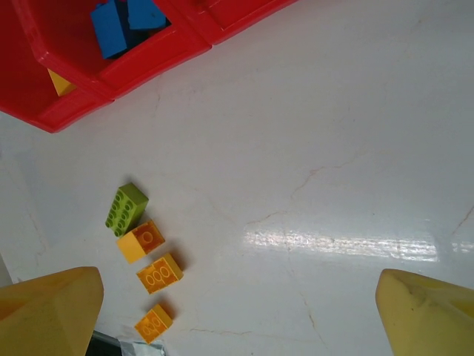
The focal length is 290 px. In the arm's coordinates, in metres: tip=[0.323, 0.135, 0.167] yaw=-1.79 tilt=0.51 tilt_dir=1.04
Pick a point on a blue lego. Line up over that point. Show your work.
Blue lego: pixel (145, 16)
Going straight down, the gripper lands at: (333, 168)
Gap right in the picture: about -0.144 m
Gap up in the picture: about 0.110 m
Picture right, in the arm's axes = (cos(yaw), sin(yaw)) = (cos(-1.79), sin(-1.79)) = (-0.217, -0.976)
Picture up, in the arm's axes = (-sin(yaw), cos(yaw)) = (0.976, -0.217)
Move = gap right * picture right + gap up * picture up = -0.144 * (-0.217, -0.976) + 0.110 * (0.976, -0.217) = (0.139, 0.117) m
Goal = tip + move = (0.323, 0.135) + (0.139, 0.117) = (0.462, 0.252) m
Distance to move = sqrt(0.139^2 + 0.117^2) = 0.182 m
Lined up to begin with (within 0.02 m)? 0.182 >= 0.02, so no
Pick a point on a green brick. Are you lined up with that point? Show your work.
Green brick: pixel (129, 204)
Going straight down, the gripper lands at: (333, 168)
Gap right in the picture: about -0.206 m
Gap up in the picture: about -0.065 m
Picture right, in the arm's axes = (cos(yaw), sin(yaw)) = (cos(-1.79), sin(-1.79)) = (-0.217, -0.976)
Picture up, in the arm's axes = (-sin(yaw), cos(yaw)) = (0.976, -0.217)
Move = gap right * picture right + gap up * picture up = -0.206 * (-0.217, -0.976) + (-0.065) * (0.976, -0.217) = (-0.019, 0.215) m
Goal = tip + move = (0.323, 0.135) + (-0.019, 0.215) = (0.304, 0.350) m
Distance to move = sqrt((-0.019)^2 + 0.215^2) = 0.216 m
Lined up (within 0.02 m)? 0.216 >= 0.02, so no
